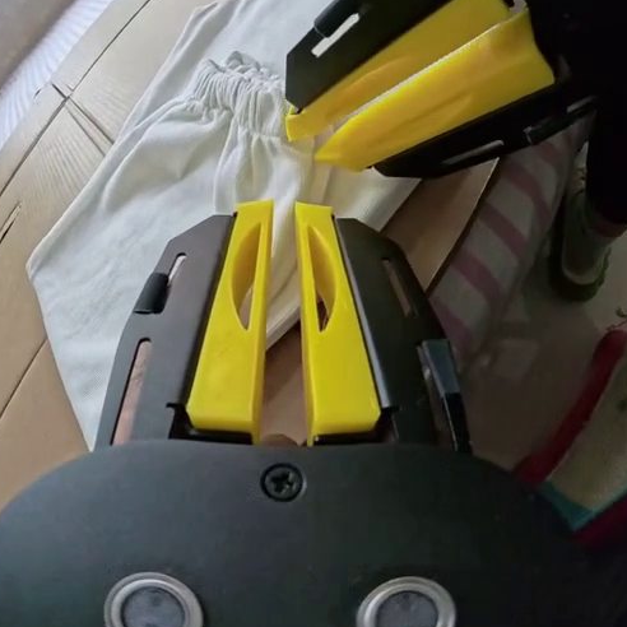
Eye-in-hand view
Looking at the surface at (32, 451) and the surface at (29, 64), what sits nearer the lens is the surface at (32, 451).
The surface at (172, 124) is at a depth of 12.2 inches.
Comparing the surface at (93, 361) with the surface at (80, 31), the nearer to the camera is the surface at (93, 361).
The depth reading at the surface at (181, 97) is 12.2 inches.
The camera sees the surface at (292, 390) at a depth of 10.1 inches.
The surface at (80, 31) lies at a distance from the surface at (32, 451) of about 55.1 inches.
